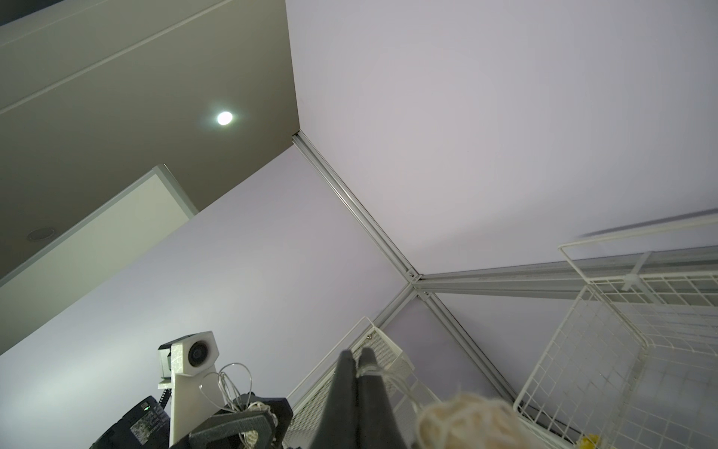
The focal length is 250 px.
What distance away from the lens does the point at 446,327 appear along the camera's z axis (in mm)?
711

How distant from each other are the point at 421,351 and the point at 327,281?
0.316 meters

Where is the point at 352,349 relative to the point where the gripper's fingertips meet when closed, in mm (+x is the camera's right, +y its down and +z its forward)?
(-7, 261, 549)

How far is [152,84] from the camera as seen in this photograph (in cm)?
138.5

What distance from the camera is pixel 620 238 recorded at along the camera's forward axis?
23.6 cm

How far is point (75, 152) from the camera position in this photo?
1.325 m

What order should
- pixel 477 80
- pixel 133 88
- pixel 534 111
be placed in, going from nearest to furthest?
pixel 534 111, pixel 477 80, pixel 133 88

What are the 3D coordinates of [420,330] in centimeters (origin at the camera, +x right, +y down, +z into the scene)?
(18.5, 29.2, 70.5)

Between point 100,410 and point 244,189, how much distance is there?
56.3 cm

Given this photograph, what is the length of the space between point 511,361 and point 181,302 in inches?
31.97

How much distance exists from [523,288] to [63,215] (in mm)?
2291

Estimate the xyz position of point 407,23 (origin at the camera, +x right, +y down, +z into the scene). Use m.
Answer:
(0.057, -0.197, 0.271)

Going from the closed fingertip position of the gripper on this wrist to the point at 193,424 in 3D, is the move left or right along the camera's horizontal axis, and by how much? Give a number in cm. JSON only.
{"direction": "left", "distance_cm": 14.7}

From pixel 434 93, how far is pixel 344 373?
30.3 cm

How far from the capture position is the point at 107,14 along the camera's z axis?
42.78 inches

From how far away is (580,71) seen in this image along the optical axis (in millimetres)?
186

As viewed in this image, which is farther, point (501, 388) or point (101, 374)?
point (501, 388)

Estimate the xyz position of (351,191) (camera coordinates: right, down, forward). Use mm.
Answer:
(-10, -76, 731)

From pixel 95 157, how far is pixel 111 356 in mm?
1356

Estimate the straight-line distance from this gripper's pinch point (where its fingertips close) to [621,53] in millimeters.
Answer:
242

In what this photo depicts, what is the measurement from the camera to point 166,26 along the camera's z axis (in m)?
1.270

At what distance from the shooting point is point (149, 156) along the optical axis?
5.358 feet

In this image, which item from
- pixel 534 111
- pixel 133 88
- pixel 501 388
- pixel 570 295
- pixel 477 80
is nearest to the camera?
pixel 534 111

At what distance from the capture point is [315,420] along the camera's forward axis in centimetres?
59.4

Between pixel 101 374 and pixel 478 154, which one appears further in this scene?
pixel 101 374

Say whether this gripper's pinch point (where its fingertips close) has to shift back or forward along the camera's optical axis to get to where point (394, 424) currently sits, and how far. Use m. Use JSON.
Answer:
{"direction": "back", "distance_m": 0.032}
